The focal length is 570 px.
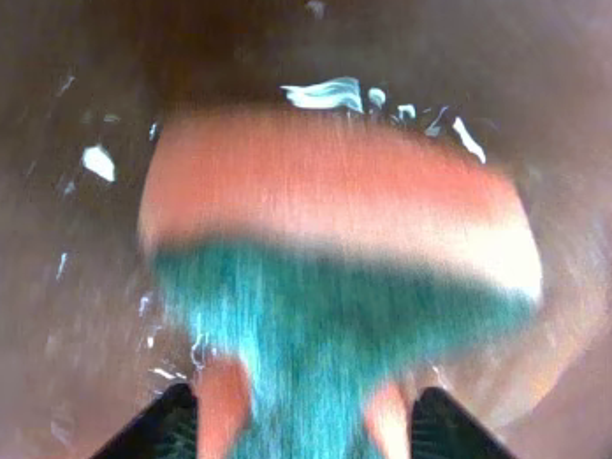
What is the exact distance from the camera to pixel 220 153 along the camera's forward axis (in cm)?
8.3

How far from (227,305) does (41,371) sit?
4.8 cm

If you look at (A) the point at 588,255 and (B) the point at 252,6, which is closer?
(B) the point at 252,6

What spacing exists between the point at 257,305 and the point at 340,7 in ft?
0.149

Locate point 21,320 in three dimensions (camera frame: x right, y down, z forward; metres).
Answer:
(-0.051, 0.017, 0.104)

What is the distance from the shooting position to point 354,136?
0.272 feet

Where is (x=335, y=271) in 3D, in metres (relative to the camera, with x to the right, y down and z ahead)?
(0.004, 0.006, 0.087)

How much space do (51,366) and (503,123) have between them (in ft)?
0.307

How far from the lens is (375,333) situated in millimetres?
91

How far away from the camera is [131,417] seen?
12.4 cm

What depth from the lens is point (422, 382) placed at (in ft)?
0.373

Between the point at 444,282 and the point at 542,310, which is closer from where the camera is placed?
the point at 444,282

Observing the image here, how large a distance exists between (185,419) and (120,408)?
0.138ft

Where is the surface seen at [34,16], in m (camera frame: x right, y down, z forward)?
(-0.034, -0.026, 0.070)

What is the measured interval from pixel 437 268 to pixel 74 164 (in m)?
0.056

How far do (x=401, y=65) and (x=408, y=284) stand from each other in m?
0.033

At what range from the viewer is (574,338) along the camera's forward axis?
0.115 metres

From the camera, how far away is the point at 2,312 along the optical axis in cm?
10.2

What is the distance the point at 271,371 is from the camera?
3.70 inches

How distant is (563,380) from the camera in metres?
0.123

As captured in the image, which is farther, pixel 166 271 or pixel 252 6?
pixel 166 271
